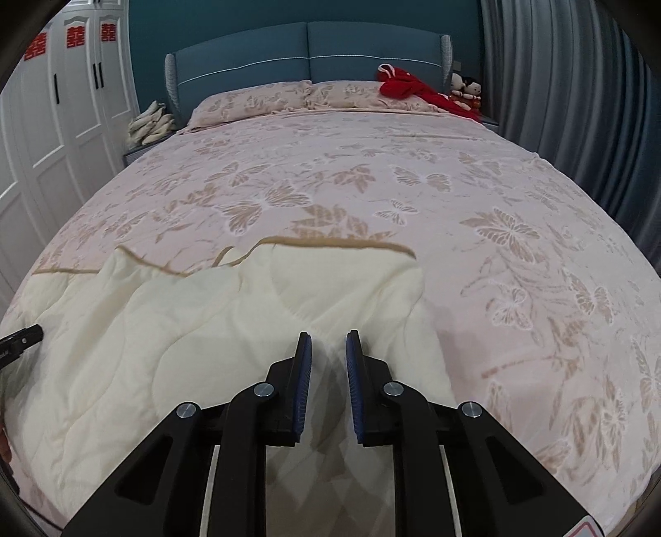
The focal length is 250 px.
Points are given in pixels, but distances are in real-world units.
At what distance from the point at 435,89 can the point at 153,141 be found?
192.1cm

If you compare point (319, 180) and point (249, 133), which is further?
point (249, 133)

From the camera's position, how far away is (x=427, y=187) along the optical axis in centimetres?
40.9

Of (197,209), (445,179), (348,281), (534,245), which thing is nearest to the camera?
(348,281)

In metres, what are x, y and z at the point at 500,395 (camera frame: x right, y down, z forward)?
(0.132, 0.093, 0.155)

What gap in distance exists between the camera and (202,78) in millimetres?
1092

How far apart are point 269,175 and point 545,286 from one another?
49.7 centimetres

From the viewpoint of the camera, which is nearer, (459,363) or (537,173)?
(459,363)

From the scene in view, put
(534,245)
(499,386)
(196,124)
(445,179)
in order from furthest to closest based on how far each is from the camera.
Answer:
(196,124) > (445,179) > (534,245) > (499,386)

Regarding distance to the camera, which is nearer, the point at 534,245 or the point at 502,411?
the point at 502,411

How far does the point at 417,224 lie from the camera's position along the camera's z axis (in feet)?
1.059

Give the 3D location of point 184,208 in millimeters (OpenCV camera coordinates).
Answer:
(-271, -126, 399)

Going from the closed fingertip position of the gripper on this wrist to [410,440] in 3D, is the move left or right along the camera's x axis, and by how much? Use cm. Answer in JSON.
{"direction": "right", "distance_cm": 1.9}

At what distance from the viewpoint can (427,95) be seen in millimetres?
1067

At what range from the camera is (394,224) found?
32.3 centimetres

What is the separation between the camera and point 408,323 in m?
0.122

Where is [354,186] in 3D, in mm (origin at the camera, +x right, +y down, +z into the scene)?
(37, -151, 406)

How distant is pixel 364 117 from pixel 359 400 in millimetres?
1102

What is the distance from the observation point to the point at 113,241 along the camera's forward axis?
34.5 cm

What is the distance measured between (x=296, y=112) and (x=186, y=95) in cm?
88.6

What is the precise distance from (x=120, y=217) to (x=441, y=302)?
0.634 metres

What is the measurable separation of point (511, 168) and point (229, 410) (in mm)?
786

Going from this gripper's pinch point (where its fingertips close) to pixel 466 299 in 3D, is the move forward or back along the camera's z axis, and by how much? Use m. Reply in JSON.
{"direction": "forward", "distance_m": 0.099}

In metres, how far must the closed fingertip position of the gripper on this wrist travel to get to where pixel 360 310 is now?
0.024

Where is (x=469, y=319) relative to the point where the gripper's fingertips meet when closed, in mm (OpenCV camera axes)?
(126, 2, 82)

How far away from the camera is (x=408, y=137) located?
67.0 centimetres

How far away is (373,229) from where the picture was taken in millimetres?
316
